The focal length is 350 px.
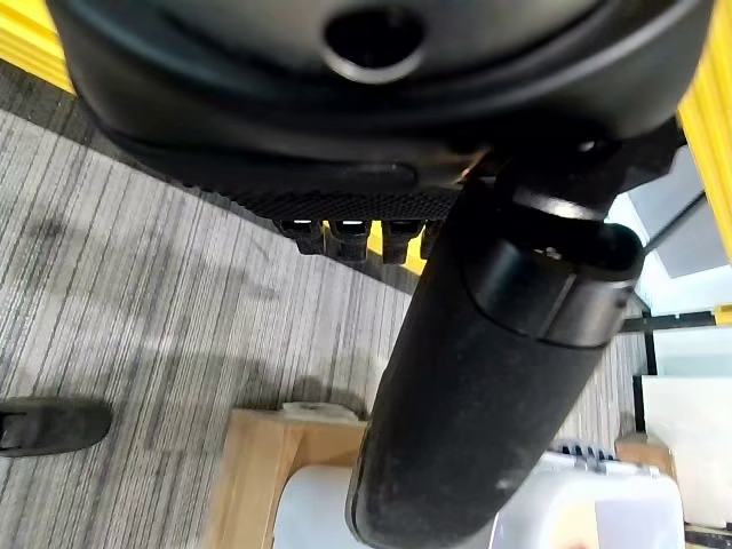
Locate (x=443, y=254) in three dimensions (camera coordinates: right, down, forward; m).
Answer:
(0.011, -0.007, 0.063)

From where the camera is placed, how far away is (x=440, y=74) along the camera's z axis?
0.149 ft

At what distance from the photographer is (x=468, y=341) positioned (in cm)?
6.1

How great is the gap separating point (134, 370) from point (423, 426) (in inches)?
21.12

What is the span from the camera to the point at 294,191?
2.72 inches

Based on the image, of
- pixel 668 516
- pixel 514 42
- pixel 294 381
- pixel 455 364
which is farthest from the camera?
pixel 294 381

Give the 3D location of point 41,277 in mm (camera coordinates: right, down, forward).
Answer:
(-420, -18, 424)

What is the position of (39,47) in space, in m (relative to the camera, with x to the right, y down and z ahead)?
(-0.290, -0.207, 0.282)

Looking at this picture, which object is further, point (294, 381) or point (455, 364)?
point (294, 381)

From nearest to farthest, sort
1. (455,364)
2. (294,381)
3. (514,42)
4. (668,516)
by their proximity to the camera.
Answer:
(514,42)
(455,364)
(668,516)
(294,381)

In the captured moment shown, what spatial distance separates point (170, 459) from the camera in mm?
483

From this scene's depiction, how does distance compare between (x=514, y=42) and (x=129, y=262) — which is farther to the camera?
(x=129, y=262)

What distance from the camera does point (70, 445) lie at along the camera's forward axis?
1.359 feet

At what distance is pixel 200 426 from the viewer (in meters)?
0.509

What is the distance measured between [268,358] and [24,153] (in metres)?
0.414

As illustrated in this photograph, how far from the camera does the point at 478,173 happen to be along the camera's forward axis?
6.1cm

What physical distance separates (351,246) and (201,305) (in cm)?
44.8

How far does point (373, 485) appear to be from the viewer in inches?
3.13

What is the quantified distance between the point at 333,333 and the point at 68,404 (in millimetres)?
384

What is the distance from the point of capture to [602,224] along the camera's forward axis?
6.1 cm

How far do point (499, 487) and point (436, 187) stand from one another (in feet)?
0.208

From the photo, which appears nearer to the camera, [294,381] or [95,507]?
[95,507]

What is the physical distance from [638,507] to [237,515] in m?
0.498
